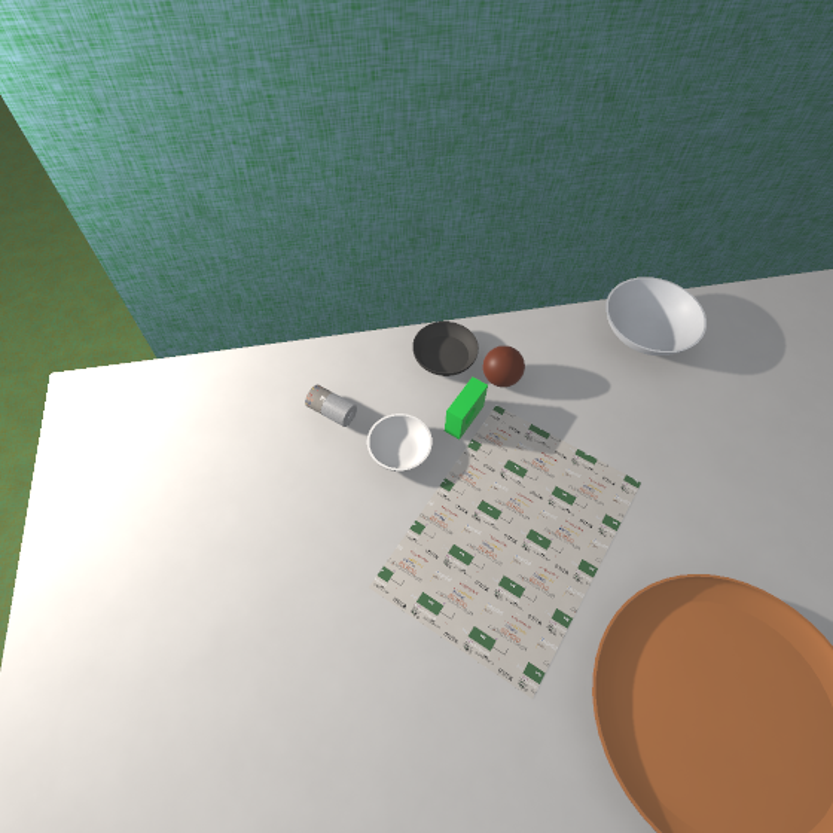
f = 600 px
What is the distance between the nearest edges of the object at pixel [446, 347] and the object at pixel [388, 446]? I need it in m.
0.078
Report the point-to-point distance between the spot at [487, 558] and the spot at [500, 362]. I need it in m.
0.254
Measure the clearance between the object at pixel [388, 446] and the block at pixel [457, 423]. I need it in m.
0.024
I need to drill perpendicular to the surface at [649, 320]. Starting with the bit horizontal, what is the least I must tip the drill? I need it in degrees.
88
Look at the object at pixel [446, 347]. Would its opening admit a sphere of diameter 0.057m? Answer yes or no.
Yes
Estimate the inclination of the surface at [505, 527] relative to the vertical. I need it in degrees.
90
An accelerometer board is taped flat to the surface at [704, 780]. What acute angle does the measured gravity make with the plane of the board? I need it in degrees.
90
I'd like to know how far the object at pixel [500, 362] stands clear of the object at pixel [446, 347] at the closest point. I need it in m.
0.013
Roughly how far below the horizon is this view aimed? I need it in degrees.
58
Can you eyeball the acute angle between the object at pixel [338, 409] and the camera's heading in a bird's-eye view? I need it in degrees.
60
